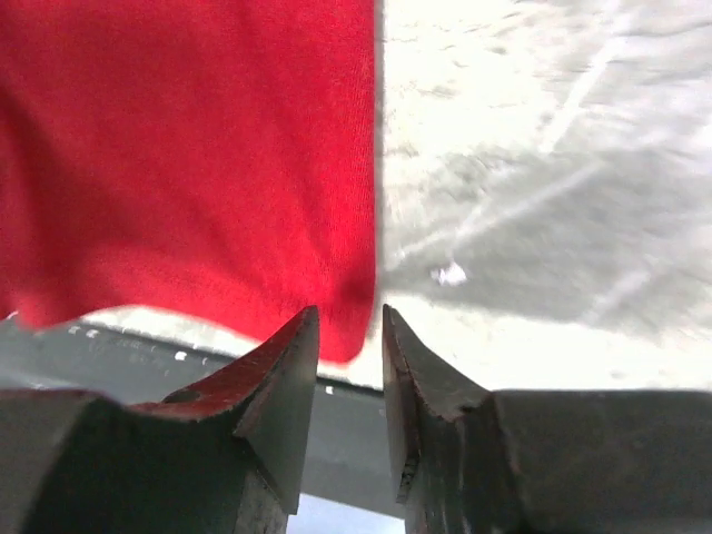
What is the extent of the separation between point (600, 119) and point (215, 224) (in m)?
0.123

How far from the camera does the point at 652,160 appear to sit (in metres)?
0.112

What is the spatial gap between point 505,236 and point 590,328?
4.8 cm

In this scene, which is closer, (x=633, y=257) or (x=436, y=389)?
(x=436, y=389)

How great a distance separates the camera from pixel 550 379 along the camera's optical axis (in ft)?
0.557

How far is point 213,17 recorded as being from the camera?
113 millimetres

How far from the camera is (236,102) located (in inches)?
4.98

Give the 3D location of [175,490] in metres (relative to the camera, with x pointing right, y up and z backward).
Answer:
(-0.021, -0.025, -0.048)

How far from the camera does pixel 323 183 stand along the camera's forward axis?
0.135 metres

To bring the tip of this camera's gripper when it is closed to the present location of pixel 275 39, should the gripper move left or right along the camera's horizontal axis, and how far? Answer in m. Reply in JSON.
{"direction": "left", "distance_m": 0.018}

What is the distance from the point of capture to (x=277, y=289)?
16.7 cm

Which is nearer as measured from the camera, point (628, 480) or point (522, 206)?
point (628, 480)

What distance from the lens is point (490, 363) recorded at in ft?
0.564

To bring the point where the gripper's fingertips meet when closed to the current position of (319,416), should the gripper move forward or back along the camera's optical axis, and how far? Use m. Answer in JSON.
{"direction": "forward", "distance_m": 0.073}

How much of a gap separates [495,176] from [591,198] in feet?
0.089

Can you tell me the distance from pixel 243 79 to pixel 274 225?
0.048 meters

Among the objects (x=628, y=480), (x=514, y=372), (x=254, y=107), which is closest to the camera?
(x=628, y=480)

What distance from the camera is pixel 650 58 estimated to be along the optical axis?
98 millimetres

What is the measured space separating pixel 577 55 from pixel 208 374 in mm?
208

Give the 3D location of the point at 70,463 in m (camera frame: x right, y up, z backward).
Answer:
(-0.021, -0.014, -0.031)

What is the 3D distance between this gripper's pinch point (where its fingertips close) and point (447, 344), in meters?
0.045

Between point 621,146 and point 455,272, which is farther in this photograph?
point 455,272

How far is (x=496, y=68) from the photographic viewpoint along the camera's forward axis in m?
0.107

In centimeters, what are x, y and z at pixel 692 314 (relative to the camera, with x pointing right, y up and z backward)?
(10.4, -1.6, -13.7)

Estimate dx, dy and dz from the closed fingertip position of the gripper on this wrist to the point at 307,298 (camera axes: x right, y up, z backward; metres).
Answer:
(-0.016, 0.006, -0.016)

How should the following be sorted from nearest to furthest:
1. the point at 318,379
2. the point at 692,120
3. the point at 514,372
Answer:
the point at 692,120 → the point at 514,372 → the point at 318,379
